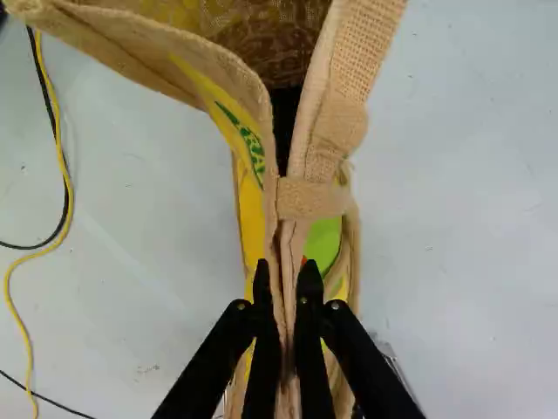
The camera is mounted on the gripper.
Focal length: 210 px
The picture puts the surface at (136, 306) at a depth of 29 inches.
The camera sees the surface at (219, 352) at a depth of 4 inches.
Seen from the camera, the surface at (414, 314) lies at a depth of 28 inches.
